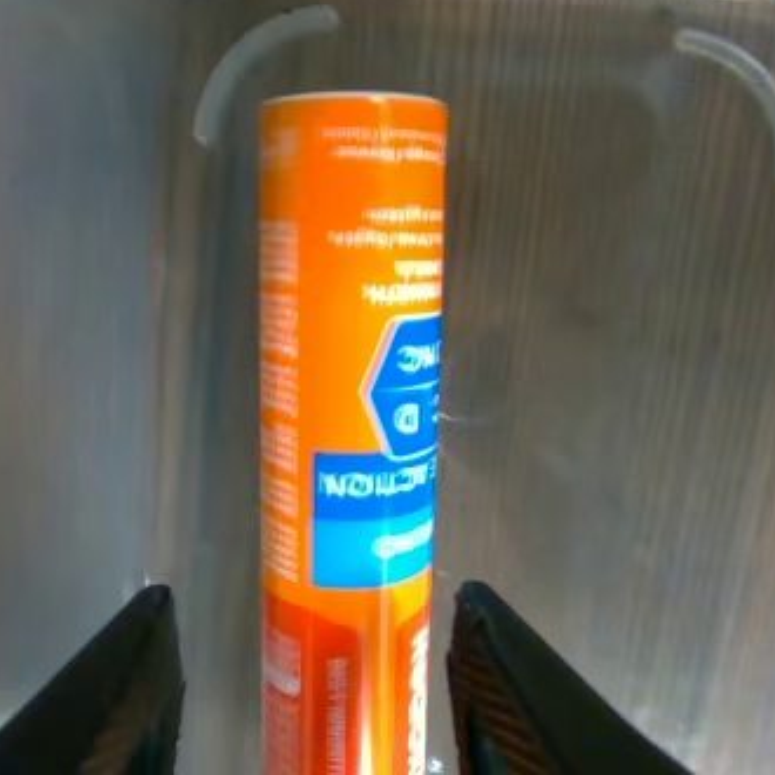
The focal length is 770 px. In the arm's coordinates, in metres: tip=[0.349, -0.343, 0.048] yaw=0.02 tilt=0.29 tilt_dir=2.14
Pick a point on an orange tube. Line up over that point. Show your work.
Orange tube: at (322, 376)
Where the gripper would land: (341, 542)
Gap right in the picture ≈ -0.003 m
Gap up in the picture ≈ 0.026 m
Picture right, in the arm's axes = (cos(yaw), sin(yaw)) = (cos(0.02), sin(0.02)) = (1.000, 0.020)
Picture up, in the arm's axes = (-sin(yaw), cos(yaw)) = (-0.020, 1.000)
Move = gap right * picture right + gap up * picture up = -0.003 * (1.000, 0.020) + 0.026 * (-0.020, 1.000) = (-0.004, 0.026) m
Goal = tip + move = (0.349, -0.343) + (-0.004, 0.026) = (0.345, -0.317) m
Distance to move = sqrt((-0.004)^2 + 0.026^2) = 0.026 m
Lined up before the move (within 0.02 m)? 0.026 >= 0.02, so no
